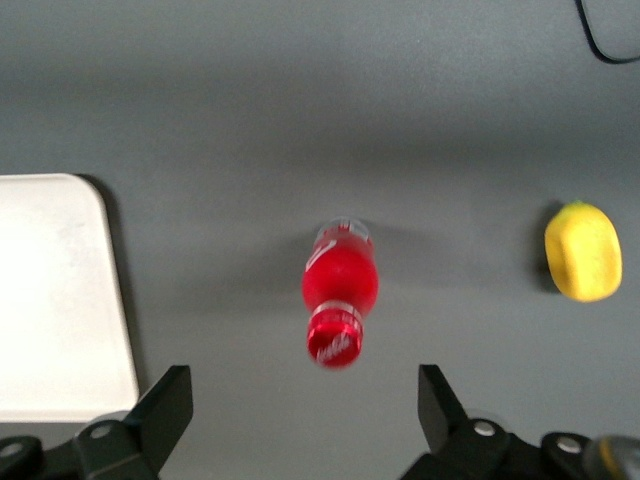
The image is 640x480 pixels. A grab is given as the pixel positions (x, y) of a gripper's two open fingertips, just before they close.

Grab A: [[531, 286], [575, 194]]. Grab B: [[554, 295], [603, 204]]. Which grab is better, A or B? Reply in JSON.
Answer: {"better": "B", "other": "slips"}

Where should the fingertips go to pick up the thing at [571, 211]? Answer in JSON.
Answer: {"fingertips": [[529, 262], [619, 235]]}

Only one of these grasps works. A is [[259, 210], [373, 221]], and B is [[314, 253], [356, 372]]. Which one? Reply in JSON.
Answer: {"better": "B", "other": "misses"}

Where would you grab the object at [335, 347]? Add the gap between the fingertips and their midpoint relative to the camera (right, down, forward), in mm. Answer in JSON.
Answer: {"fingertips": [[290, 313], [379, 316]], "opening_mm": 47, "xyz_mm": [6, 40, 204]}

